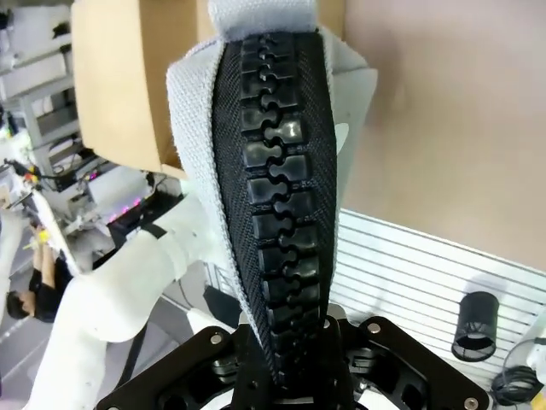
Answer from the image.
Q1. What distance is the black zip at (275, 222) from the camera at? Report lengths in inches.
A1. 2.7 inches

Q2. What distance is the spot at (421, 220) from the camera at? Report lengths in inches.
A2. 12.1 inches

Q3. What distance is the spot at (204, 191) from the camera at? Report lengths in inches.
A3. 2.9 inches

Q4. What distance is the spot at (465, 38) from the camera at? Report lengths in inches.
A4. 7.6 inches

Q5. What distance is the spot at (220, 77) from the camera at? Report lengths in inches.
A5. 2.7 inches

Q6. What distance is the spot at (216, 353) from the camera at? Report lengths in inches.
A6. 3.7 inches

